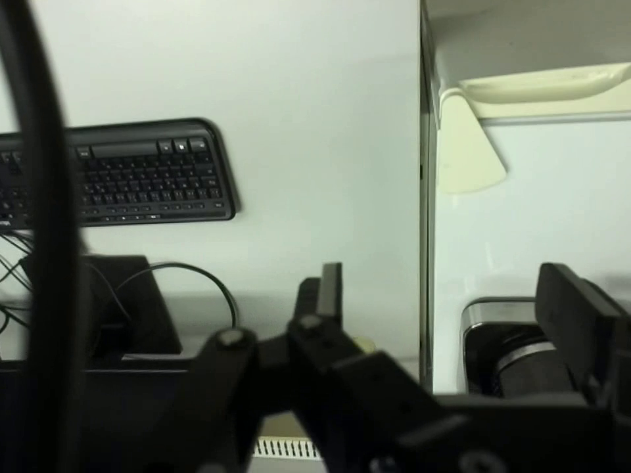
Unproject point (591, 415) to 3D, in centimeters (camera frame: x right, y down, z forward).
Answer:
(5.4, 3.5, 9.0)

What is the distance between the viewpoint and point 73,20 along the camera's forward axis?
661 mm

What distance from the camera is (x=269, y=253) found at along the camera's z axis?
830mm

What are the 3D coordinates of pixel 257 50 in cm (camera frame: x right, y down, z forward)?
(-7.4, -24.2, 63.4)

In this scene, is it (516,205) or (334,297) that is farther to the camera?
(516,205)

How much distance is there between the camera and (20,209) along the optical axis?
866 millimetres

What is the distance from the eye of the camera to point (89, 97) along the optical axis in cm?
72.2

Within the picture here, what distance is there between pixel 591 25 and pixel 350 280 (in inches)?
20.00

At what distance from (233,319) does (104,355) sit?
317 millimetres

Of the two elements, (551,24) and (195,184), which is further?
(195,184)

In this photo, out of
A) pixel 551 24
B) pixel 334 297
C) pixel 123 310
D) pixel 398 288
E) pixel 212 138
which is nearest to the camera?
pixel 334 297

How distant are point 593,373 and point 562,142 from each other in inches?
16.16

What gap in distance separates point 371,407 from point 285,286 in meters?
0.79

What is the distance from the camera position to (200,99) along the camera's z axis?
0.69 meters

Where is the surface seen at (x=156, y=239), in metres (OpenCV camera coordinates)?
(-0.273, 0.005, 0.862)

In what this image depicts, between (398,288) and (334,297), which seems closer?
(334,297)

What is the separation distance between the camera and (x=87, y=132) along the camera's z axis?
750 millimetres

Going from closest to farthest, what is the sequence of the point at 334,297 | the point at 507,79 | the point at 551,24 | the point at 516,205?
the point at 334,297
the point at 507,79
the point at 516,205
the point at 551,24

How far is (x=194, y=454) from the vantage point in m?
0.08

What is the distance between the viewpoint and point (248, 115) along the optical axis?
69.2cm

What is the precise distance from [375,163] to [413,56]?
0.16 metres

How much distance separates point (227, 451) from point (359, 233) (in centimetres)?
68.9

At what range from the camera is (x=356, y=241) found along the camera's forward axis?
0.78 meters
